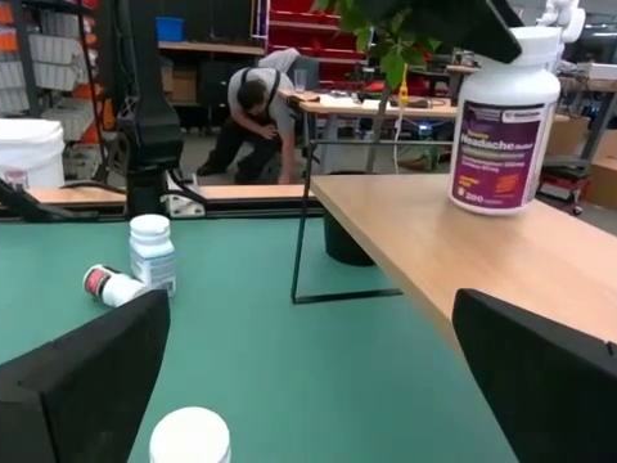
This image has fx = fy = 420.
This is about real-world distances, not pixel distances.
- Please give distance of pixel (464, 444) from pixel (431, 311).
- ~16.2 cm
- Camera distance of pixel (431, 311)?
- ~22.5 cm
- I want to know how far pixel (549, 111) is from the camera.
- ~31.6 cm
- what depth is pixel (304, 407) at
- ~33.2 cm
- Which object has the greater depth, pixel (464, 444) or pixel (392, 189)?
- pixel (392, 189)
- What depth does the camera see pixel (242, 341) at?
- ~38.9 cm
